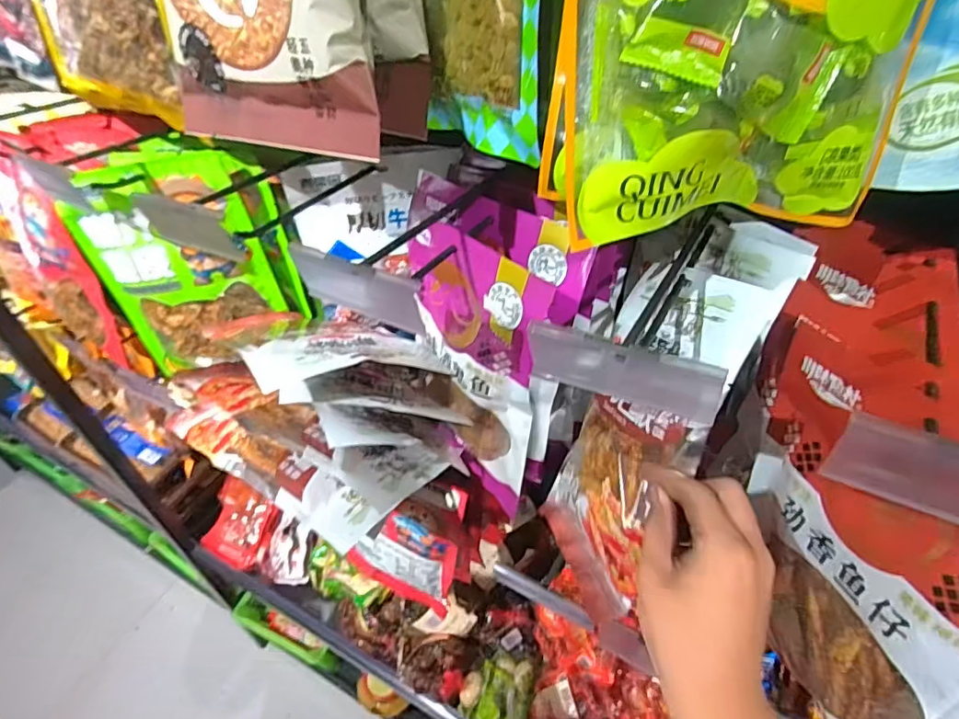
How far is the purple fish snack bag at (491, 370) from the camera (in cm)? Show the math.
Endpoints: (423, 232), (515, 514)
True size ≈ 27.1 cm
Apparent size = √((515 - 423)² + (514 - 232)²) = 297 px
Focal length ≈ 550 px
Depth = focal length × true size / apparent size = 550 × 27.1 / 297 = 50.2 cm
